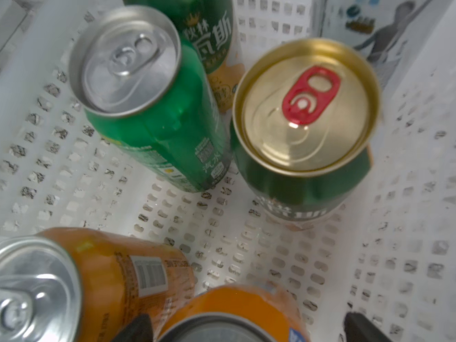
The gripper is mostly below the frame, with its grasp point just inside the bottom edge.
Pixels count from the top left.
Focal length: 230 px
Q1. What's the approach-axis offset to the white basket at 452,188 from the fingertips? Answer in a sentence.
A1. That'd be 4.1 centimeters.

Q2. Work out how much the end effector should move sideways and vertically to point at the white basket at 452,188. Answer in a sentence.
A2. Adjust 10.2 centimeters right and 4.1 centimeters up.

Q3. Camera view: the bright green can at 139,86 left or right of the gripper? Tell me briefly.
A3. Left, judging by the image.

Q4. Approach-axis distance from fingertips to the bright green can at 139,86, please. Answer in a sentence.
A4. It's 4.6 centimeters.

